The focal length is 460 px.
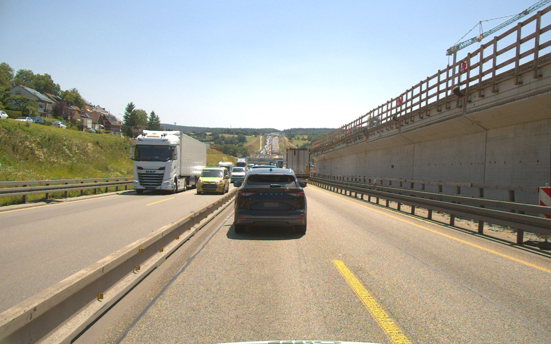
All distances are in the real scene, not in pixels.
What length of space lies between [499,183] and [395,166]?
15396 mm

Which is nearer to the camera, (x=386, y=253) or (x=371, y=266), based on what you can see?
(x=371, y=266)

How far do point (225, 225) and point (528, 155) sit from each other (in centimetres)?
1140

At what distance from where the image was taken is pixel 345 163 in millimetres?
57045

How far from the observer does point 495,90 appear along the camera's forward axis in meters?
17.2

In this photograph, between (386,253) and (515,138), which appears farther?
(515,138)

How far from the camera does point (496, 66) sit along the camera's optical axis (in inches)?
673

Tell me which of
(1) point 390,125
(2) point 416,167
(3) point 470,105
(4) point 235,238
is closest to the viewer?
(4) point 235,238

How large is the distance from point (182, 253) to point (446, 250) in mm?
5156

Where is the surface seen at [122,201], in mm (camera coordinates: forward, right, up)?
(22391, -7601, -1477)

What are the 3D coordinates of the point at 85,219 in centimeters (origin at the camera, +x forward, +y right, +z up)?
(1401, -589, -145)

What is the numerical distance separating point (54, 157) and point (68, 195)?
2473 cm

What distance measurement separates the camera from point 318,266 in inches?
298

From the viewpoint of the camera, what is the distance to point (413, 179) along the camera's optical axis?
98.8 ft

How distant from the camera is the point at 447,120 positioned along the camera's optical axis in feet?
72.0

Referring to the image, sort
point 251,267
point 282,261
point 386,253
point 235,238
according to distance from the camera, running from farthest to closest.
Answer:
1. point 235,238
2. point 386,253
3. point 282,261
4. point 251,267

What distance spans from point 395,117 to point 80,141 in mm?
62168

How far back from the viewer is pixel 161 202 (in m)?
21.9

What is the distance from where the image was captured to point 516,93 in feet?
52.2

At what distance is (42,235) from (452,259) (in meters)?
8.90

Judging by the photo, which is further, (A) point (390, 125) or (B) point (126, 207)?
(A) point (390, 125)

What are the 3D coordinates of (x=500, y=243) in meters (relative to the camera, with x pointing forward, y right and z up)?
(10.49, 5.00, -1.60)

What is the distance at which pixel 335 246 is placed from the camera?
964 centimetres
